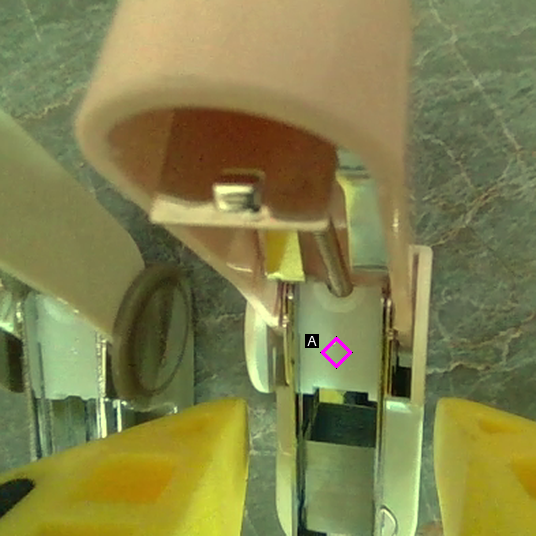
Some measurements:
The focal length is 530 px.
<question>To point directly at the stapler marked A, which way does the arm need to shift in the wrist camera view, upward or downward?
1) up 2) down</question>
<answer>1)</answer>
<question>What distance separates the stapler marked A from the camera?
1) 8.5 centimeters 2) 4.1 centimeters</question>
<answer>1)</answer>
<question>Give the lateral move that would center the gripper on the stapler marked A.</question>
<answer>Left 0.1 centimeters</answer>
